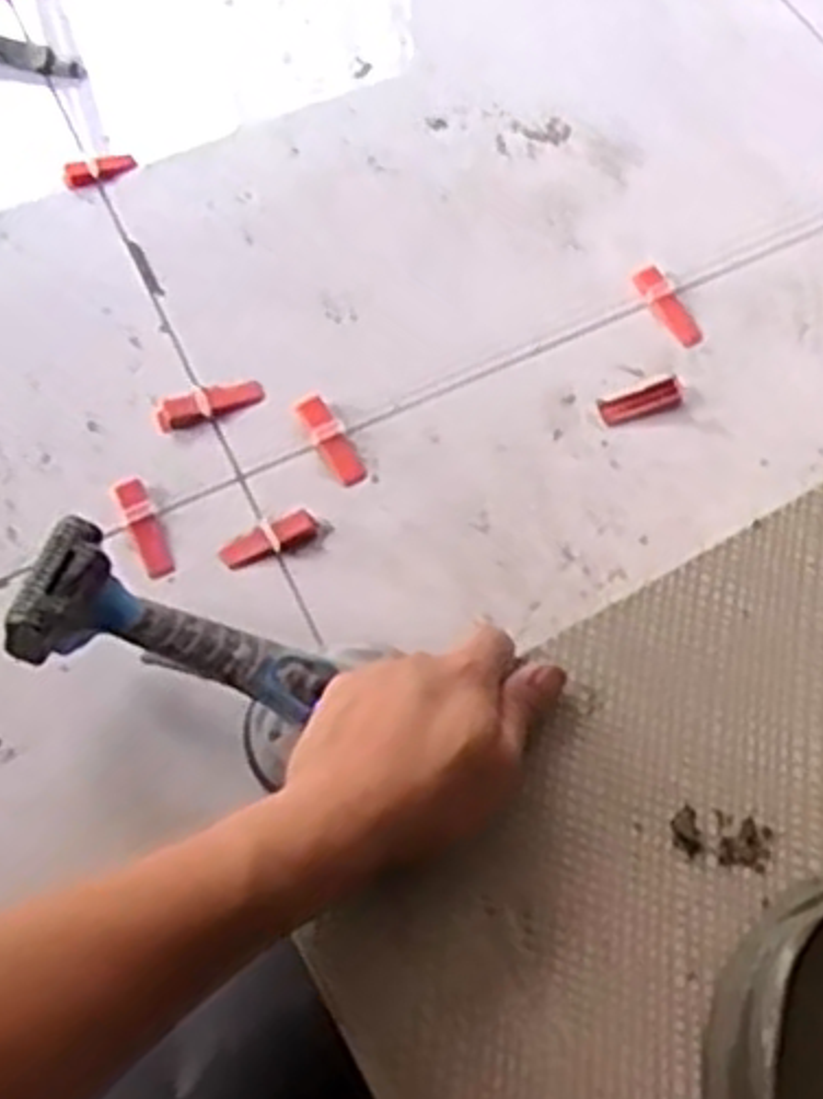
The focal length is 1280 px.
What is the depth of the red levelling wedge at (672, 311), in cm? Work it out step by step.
Edge pixels: (642, 268), (691, 348)
Actual size ≈ 8.5 cm
Size in pixels = sqrt((691 - 642)^2 + (348 - 268)^2) = 94 px
Distance from the camera = focal length * actual size / size in pixels = 1280 * 8.5 / 94 = 115.7 cm
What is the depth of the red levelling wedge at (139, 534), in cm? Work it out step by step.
Edge pixels: (127, 477), (162, 578)
Actual size ≈ 8.4 cm
Size in pixels = sqrt((162 - 127)^2 + (578 - 477)^2) = 107 px
Distance from the camera = focal length * actual size / size in pixels = 1280 * 8.4 / 107 = 100.5 cm
